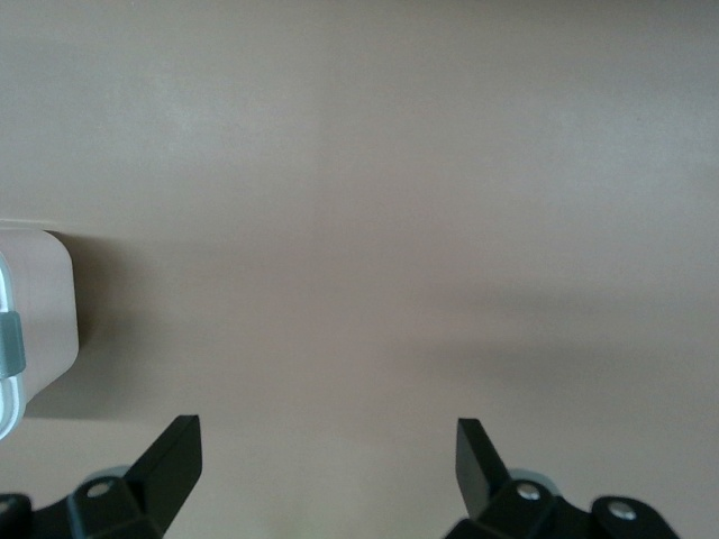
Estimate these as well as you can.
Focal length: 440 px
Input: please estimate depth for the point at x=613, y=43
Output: 0.504 m
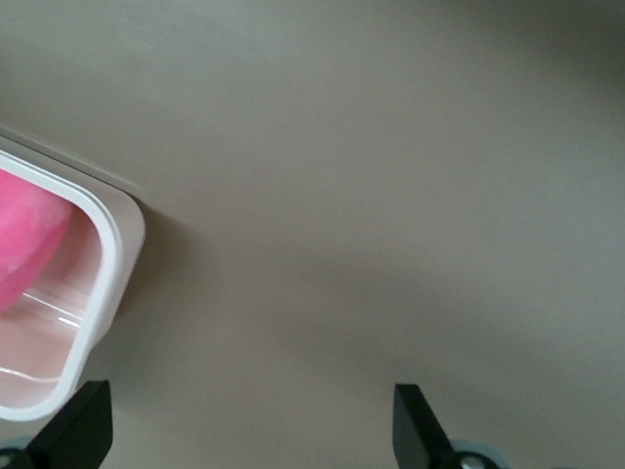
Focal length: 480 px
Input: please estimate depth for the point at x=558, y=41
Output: 0.497 m
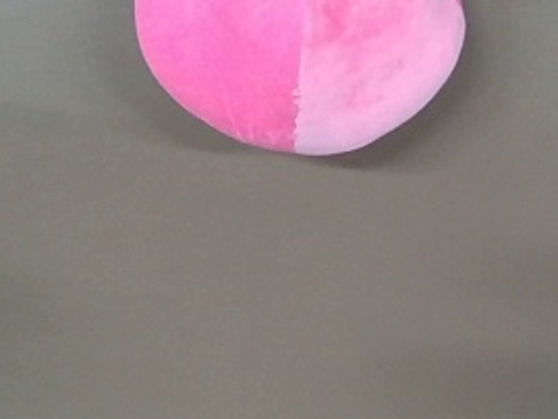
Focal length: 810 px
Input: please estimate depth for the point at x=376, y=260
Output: 0.562 m
